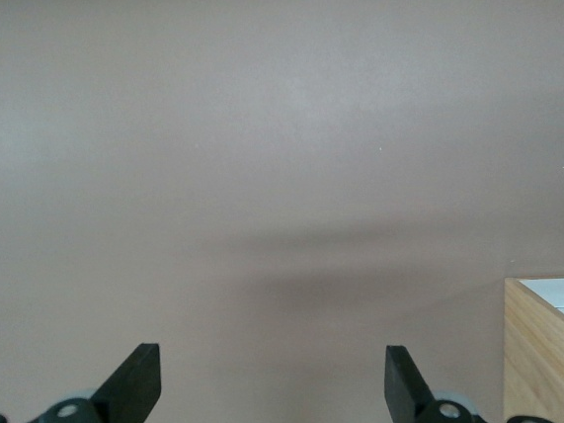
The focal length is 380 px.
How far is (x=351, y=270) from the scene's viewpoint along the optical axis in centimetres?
58.5

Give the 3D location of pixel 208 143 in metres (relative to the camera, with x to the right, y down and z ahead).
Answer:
(-0.109, -0.102, 0.580)

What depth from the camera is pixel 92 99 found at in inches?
23.31

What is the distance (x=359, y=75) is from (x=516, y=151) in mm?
246

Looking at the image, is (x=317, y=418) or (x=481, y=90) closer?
(x=481, y=90)

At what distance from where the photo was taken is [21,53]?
0.594 metres

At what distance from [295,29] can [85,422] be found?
1.759 feet

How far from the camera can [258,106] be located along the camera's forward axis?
0.560 metres

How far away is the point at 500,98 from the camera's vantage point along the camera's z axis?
0.513 metres

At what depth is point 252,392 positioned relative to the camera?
2.118 ft

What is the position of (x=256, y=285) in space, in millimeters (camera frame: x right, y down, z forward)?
(-40, 117, 610)

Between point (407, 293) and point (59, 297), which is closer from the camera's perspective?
point (407, 293)

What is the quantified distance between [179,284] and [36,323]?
0.902ft

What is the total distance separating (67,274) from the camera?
0.653 meters

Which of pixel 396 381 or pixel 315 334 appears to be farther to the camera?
pixel 315 334

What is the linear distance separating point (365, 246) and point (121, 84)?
0.441 m

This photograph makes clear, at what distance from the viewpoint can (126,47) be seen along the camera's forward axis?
0.571m
